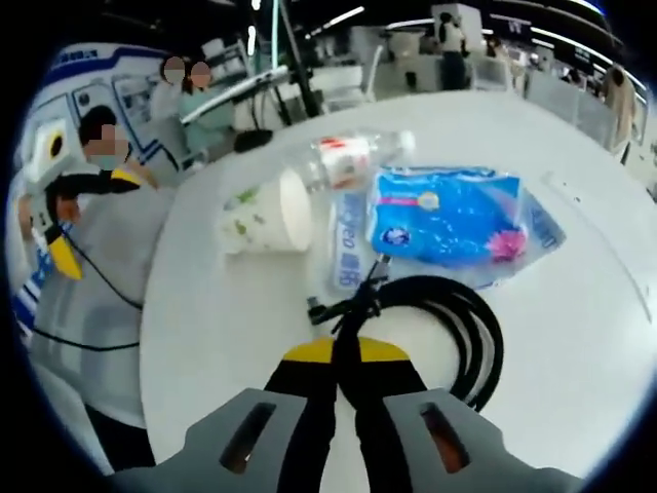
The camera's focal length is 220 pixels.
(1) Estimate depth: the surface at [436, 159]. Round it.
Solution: It's about 26 cm away.
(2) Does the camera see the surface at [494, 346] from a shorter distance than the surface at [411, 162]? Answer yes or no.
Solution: Yes
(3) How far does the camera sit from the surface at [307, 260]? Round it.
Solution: Approximately 19 cm.
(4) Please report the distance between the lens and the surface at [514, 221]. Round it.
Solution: Roughly 14 cm.
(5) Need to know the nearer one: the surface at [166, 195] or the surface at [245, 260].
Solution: The surface at [245, 260], by the look of it.
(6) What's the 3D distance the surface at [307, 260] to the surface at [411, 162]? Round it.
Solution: I'd say 18 cm.
